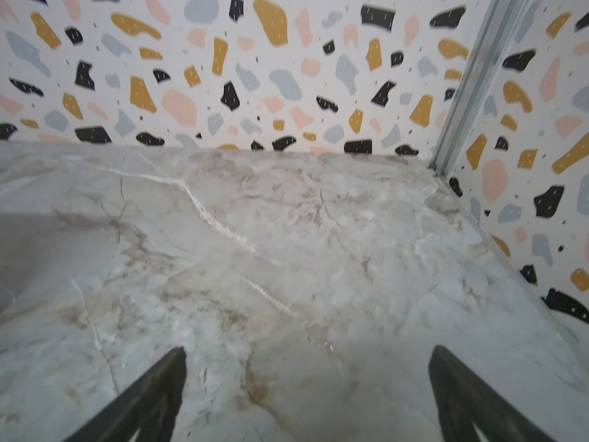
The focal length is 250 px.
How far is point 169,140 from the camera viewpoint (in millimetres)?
480

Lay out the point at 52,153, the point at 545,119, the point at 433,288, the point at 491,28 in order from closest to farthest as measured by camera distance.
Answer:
the point at 433,288, the point at 545,119, the point at 491,28, the point at 52,153

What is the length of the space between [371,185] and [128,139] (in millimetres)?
450

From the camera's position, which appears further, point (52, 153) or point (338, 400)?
point (52, 153)

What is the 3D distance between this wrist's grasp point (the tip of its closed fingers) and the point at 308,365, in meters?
0.115

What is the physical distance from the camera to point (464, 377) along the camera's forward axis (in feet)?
0.238

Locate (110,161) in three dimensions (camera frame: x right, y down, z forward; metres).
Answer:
(-0.294, -0.090, 0.418)

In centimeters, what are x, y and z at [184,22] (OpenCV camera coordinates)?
(-16.1, -27.5, 37.6)

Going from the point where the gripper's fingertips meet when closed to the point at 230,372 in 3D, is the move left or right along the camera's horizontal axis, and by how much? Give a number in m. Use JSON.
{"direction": "left", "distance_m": 0.053}

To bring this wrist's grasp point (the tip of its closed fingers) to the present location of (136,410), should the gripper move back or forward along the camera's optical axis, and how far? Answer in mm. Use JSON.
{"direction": "back", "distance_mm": 24}

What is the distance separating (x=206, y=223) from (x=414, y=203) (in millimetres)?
292

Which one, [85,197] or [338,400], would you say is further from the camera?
[85,197]

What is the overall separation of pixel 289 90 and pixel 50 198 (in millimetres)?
368

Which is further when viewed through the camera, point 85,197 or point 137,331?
point 85,197

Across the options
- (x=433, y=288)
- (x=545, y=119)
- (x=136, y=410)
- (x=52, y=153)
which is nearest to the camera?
(x=136, y=410)

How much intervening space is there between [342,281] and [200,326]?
137 mm

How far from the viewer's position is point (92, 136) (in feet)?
1.569

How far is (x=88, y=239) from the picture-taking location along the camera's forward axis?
289mm

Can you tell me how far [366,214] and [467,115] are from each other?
275 millimetres

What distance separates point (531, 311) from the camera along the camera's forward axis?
0.757 ft

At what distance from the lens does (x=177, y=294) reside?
0.787 feet

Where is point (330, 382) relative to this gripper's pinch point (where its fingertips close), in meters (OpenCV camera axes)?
(0.022, 0.064, 0.091)

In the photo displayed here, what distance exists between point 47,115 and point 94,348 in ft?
1.499

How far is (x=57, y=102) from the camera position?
0.445 metres

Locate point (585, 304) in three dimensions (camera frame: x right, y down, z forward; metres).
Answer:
(0.323, 0.087, 0.253)

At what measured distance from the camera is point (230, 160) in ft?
1.426

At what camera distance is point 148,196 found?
0.353 meters
